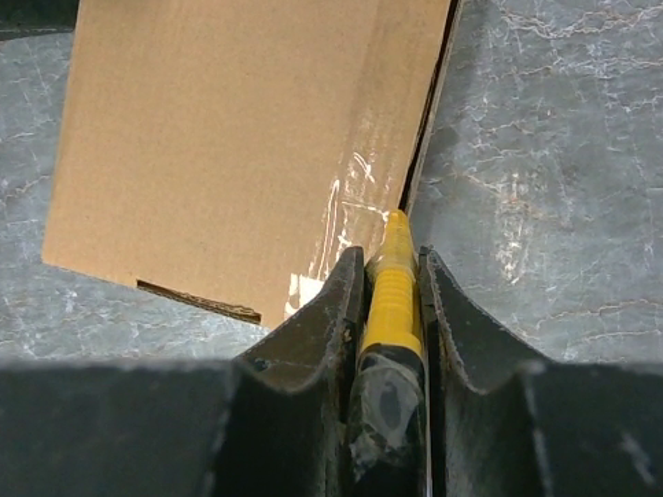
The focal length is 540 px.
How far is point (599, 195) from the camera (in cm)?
21.9
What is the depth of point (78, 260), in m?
0.205
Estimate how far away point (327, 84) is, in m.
0.191
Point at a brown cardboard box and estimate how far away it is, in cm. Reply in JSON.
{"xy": [245, 118], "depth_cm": 19.2}
